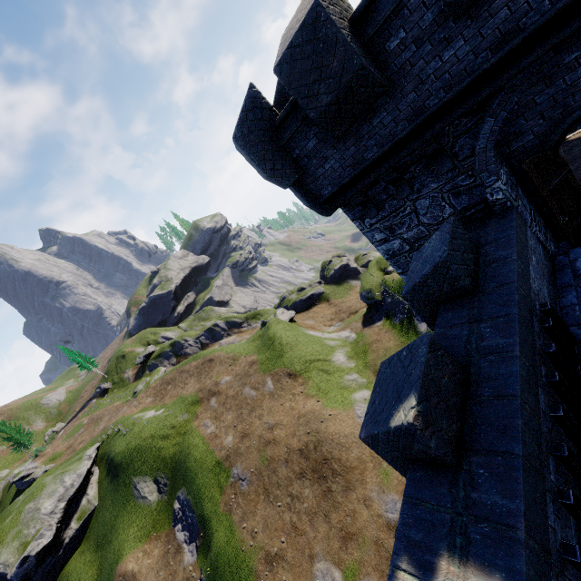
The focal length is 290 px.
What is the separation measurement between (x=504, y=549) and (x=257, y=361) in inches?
1212

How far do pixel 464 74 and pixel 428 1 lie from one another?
1.22 meters

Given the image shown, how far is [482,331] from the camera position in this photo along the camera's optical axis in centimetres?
457

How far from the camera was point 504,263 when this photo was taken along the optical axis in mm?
5230

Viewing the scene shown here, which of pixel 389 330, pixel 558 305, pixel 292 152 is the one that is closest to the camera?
pixel 558 305

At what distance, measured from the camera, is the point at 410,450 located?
3711mm

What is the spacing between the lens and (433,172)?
21.6 ft

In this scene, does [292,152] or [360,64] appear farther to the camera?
[292,152]

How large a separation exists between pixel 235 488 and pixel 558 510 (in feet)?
80.5

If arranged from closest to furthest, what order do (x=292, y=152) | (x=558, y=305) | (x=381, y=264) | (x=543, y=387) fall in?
(x=543, y=387)
(x=558, y=305)
(x=292, y=152)
(x=381, y=264)

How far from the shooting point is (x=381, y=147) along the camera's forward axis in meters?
6.23

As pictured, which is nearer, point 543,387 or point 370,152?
point 543,387

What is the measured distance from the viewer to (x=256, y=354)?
112 ft

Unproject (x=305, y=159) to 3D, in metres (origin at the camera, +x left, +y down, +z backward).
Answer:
(-0.37, -3.26, -7.22)

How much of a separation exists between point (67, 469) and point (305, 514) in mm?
31433

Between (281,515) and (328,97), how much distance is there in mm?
22926

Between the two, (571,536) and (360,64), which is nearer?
(571,536)

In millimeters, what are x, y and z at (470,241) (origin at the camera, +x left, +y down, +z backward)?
(-3618, -975, -5832)

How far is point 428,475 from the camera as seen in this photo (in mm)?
3672

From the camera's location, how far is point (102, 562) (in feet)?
88.0

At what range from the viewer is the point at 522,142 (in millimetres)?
6355

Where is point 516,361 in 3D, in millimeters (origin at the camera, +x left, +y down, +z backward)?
(-3002, 948, -3865)

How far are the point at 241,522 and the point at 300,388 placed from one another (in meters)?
10.7
